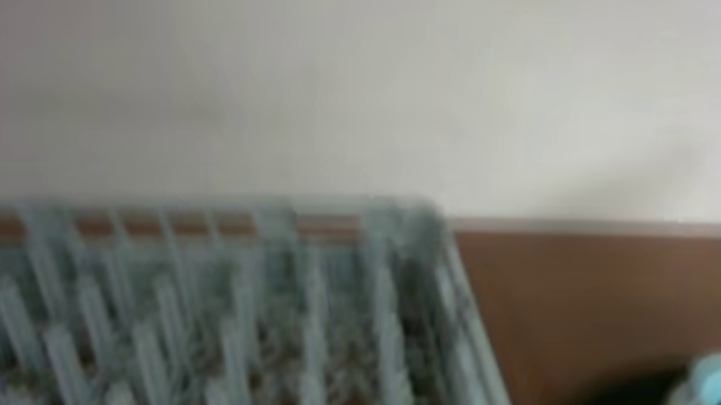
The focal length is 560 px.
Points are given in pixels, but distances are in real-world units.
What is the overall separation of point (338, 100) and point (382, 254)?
199 millimetres

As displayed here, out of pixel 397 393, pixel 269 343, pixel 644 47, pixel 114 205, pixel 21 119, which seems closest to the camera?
pixel 397 393

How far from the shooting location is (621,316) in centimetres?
53.1

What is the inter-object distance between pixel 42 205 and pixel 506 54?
465 mm

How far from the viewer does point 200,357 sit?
465 mm

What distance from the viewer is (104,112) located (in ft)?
2.121

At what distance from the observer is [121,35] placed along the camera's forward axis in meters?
0.609

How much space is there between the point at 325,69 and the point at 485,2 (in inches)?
7.18

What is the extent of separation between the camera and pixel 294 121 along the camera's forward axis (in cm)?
64.5

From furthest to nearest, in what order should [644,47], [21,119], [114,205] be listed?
[21,119] → [644,47] → [114,205]

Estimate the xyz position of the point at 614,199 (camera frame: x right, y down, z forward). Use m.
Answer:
(0.325, -0.005, 0.681)

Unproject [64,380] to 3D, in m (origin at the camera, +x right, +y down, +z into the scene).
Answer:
(-0.193, 0.118, 0.388)

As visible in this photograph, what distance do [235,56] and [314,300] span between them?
287 mm

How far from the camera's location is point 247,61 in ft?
2.021

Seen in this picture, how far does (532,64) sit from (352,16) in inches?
7.85

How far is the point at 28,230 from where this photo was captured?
0.516 m

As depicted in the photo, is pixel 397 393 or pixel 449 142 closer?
pixel 397 393

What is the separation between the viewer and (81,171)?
67.7cm

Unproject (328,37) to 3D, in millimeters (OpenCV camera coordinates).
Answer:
(-31, -171, 602)

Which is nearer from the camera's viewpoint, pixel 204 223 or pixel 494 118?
pixel 204 223

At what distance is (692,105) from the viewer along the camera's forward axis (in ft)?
2.044

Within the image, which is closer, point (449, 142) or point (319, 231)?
point (319, 231)

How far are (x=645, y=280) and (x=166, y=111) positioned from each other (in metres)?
0.559
